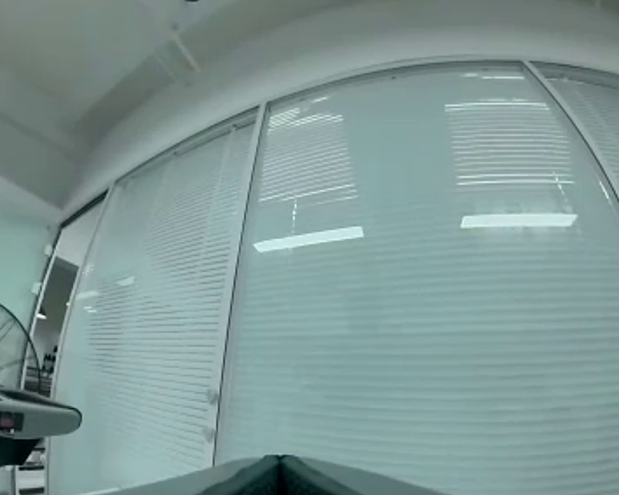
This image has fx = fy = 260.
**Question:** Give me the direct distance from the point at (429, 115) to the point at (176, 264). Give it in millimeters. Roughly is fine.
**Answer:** 899 mm

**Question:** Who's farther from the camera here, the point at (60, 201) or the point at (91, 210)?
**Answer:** the point at (60, 201)

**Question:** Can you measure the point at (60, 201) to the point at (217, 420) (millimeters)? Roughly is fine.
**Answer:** 2462 mm

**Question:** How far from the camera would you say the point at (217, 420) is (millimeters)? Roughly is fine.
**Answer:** 518 mm

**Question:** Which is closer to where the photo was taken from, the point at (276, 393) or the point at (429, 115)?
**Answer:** the point at (276, 393)

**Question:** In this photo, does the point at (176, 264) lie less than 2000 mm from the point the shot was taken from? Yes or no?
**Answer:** yes

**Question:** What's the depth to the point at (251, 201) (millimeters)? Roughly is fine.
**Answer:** 811 mm

